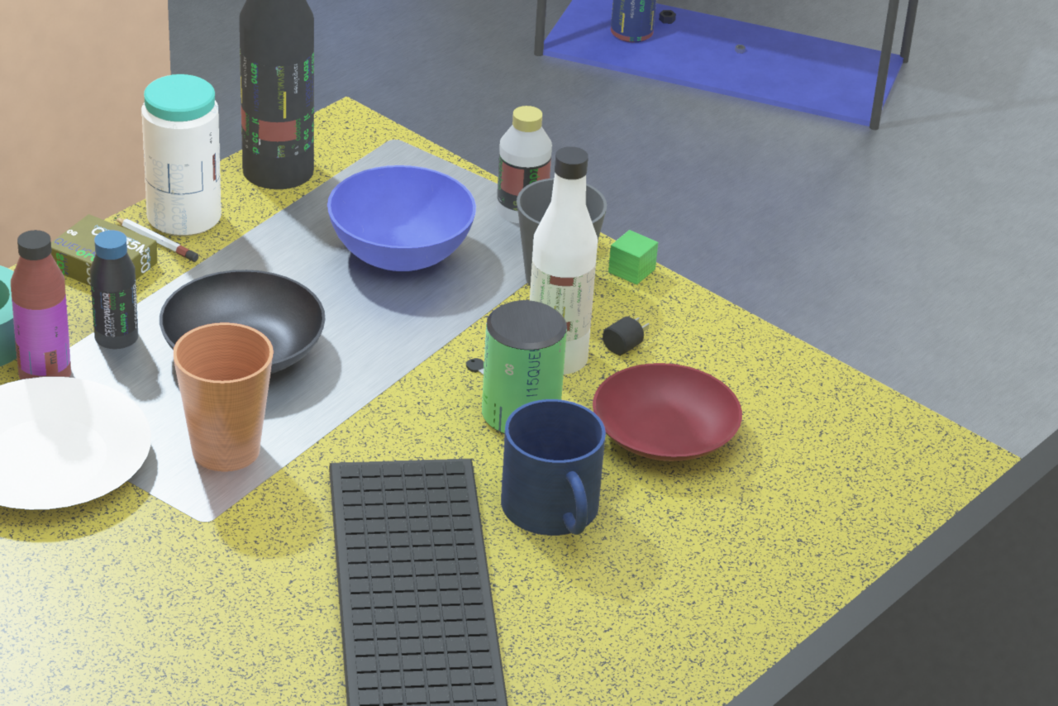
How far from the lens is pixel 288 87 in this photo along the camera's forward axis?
100.03 inches

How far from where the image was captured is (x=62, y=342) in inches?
90.84

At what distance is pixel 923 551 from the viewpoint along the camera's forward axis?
5.104 ft

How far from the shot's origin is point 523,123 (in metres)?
2.53

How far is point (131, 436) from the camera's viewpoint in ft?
7.39

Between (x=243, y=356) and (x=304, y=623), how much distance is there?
28.2 centimetres

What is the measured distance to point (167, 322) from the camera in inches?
93.31

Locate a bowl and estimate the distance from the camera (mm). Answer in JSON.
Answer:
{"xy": [249, 306], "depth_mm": 2427}

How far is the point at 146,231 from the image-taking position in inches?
99.35

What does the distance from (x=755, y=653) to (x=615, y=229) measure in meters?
1.85

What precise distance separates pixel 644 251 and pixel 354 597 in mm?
570

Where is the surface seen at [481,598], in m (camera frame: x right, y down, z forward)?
(-0.040, 0.209, 2.102)

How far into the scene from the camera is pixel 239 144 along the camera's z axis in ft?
13.20

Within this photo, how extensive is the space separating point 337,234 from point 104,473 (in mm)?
395

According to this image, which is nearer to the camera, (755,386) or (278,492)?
(278,492)

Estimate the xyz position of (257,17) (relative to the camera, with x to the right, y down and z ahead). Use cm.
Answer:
(-27.4, -33.8, 250.1)

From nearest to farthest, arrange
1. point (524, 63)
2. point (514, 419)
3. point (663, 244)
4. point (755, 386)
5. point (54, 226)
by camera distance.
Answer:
point (514, 419)
point (755, 386)
point (54, 226)
point (663, 244)
point (524, 63)

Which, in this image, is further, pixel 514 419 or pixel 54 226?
pixel 54 226
